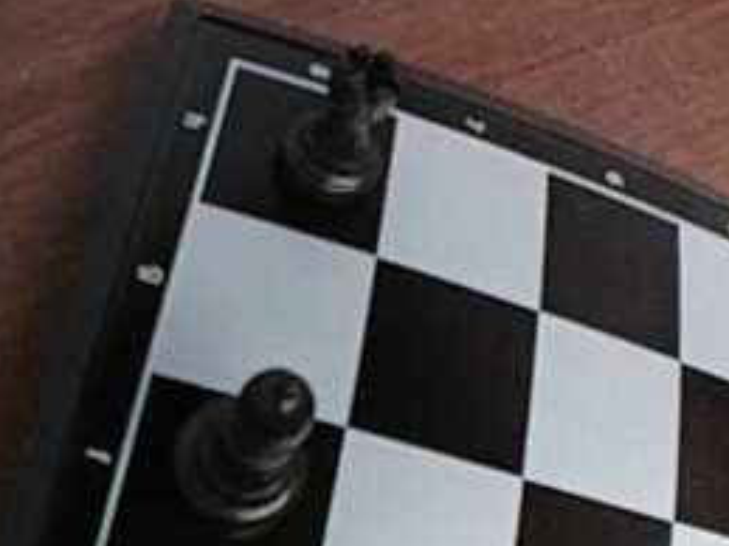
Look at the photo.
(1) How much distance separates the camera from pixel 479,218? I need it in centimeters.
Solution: Roughly 17.4 cm.
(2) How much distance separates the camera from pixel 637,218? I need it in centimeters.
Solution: Roughly 18.9 cm.
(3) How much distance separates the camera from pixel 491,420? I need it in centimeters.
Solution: Roughly 15.7 cm.
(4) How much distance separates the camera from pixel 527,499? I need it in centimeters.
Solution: Roughly 15.2 cm.
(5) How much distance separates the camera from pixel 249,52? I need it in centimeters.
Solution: Roughly 17.5 cm.
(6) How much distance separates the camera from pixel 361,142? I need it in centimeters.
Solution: Roughly 15.6 cm.
